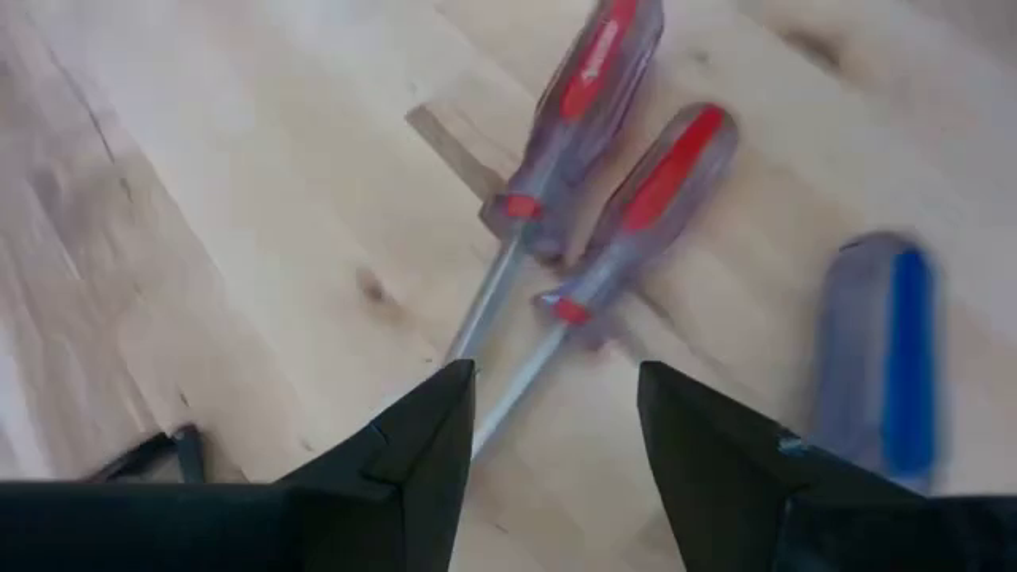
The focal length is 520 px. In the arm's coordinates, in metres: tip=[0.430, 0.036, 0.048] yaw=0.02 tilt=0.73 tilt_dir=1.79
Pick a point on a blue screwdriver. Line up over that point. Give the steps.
Blue screwdriver: pixel (887, 353)
Where the gripper would land: (575, 405)
Offset right in the image ≈ 0.081 m
Offset up in the image ≈ 0.008 m
Image right, in the arm's axes = (cos(yaw), sin(yaw)) = (cos(0.02), sin(0.02)) = (1.000, 0.020)
Image up, in the arm's axes = (-sin(yaw), cos(yaw)) = (-0.020, 1.000)
Move = offset right × image right + offset up × image up = 0.081 × (1.000, 0.020) + 0.008 × (-0.020, 1.000) = (0.081, 0.010) m
New position = tip + move = (0.430, 0.036) + (0.081, 0.010) = (0.511, 0.046) m
Length of the move = √(0.081² + 0.010²) = 0.082 m
Lined up before the move (within 0.02 m)? 0.082 ≥ 0.02, so no
